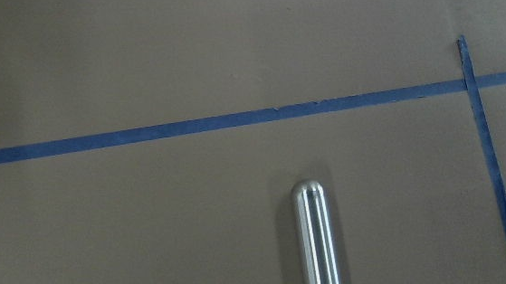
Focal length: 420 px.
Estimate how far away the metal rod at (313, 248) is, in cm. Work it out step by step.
Real size ≈ 2.2 cm
Endpoints: (300, 250), (333, 245)
Size in the image = √((333 - 300)² + (250 - 245)²) = 33 px
Depth = focal length × real size / size in the image = 420 × 2.2 / 33 = 28.0 cm
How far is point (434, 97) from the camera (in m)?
0.333
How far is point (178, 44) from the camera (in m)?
0.310
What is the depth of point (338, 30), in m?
0.331
